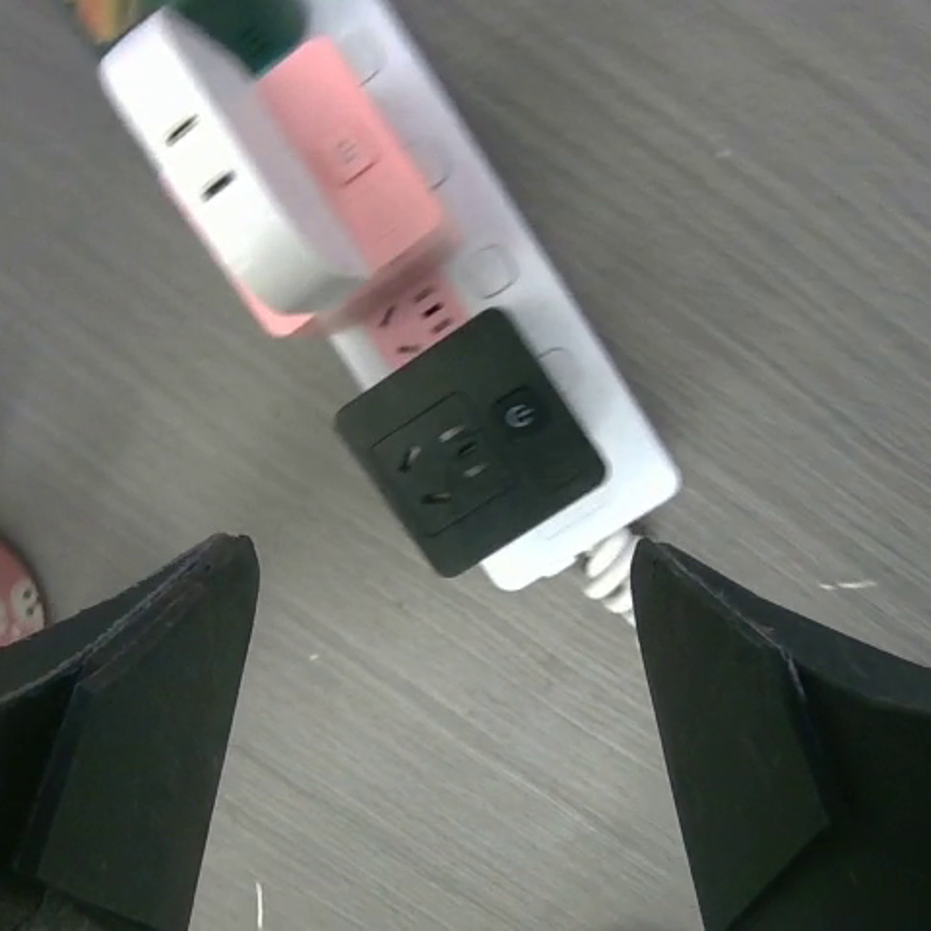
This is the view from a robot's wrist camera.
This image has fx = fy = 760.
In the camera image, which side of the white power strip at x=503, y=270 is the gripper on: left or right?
Left
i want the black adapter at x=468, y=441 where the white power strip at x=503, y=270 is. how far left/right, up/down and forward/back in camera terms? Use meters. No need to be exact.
Right by 0.01 meters, up by 0.06 meters, forward by 0.05 meters
